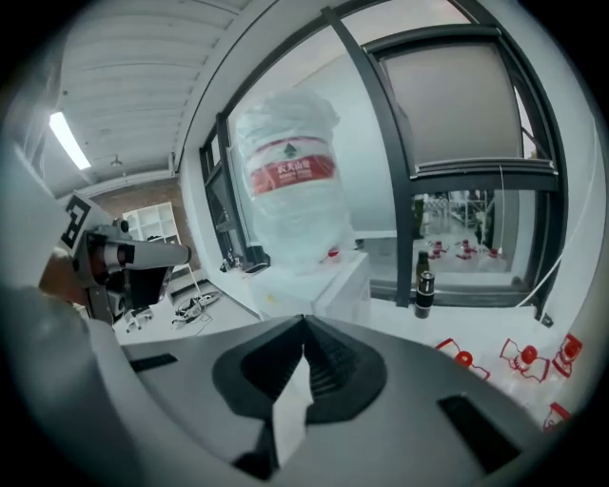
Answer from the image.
Guess how far the spot at <212, 217> is from the lens. (Unit: inches) Round it. Use a full sentence.
The distance from the camera to the spot at <212, 217> is 86 inches.

Work out how far the spot at <381, 276> is from the camera's viewpoint. (Unit: inches) Round it. Use a full sentence.
Looking through the camera, the spot at <381, 276> is about 37 inches away.

What's the depth to the spot at <179, 270>? (Unit: inches) Round it. Use a full sentence.
Seen from the camera, the spot at <179, 270> lies at a depth of 93 inches.

